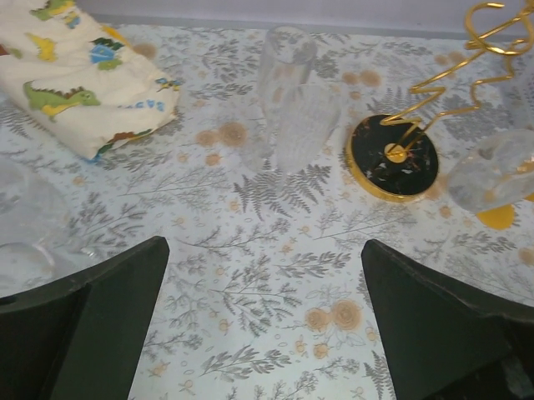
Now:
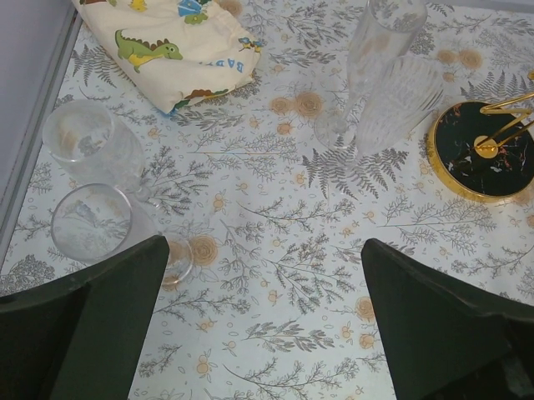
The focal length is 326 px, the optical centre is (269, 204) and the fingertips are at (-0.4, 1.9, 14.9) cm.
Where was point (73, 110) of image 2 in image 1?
out of view
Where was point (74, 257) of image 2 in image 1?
out of view
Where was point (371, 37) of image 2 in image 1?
[275, 69]
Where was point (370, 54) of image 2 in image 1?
[278, 83]
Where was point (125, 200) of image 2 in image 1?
[46, 256]
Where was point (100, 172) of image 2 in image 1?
[18, 229]
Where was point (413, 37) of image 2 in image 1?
[309, 67]
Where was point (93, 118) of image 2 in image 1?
[4, 175]
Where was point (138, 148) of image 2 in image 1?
[59, 199]
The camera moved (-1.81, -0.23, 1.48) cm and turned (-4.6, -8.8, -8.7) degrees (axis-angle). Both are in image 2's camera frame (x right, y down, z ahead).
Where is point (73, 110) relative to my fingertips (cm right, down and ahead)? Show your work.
Match in image 1: out of view, so can't triangulate
Depth by eye ≈ 27.3 cm
Right of the camera ≈ -16.6 cm
Down from the camera ≈ -8.0 cm
Offset = (right, down, depth) - fingertips = (-16.6, -8.0, 27.3) - (-0.4, 1.9, 14.9) = (-16.2, -9.9, 12.4) cm
Would closing now pinch that exact spot? no
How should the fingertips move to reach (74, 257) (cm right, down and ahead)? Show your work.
Match in image 1: out of view, so can't triangulate
Depth by eye ≈ 20.5 cm
Right of the camera ≈ -12.4 cm
Down from the camera ≈ 3.4 cm
Offset = (right, down, depth) - fingertips = (-12.4, 3.4, 20.5) - (-0.4, 1.9, 14.9) = (-12.0, 1.5, 5.6) cm
Would closing now pinch that exact spot? no
